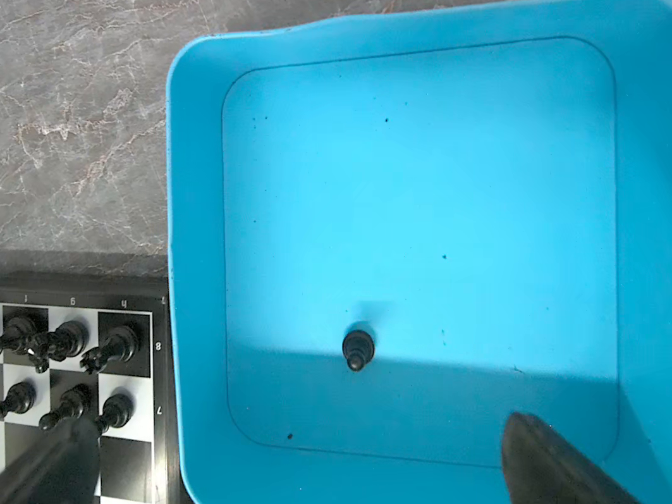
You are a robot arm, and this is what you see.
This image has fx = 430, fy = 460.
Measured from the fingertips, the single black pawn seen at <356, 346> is eleven centimetres away.
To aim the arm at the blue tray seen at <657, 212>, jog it thirteen centimetres to the right and one centimetre up.
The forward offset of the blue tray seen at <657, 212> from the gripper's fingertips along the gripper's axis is seven centimetres.
